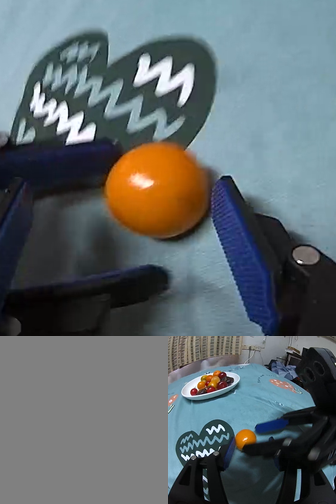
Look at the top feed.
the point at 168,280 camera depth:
14 cm
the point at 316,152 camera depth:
14 cm
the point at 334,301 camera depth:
7 cm
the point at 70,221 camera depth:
17 cm
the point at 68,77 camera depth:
23 cm
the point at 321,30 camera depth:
16 cm
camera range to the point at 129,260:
15 cm
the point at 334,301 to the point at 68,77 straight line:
21 cm
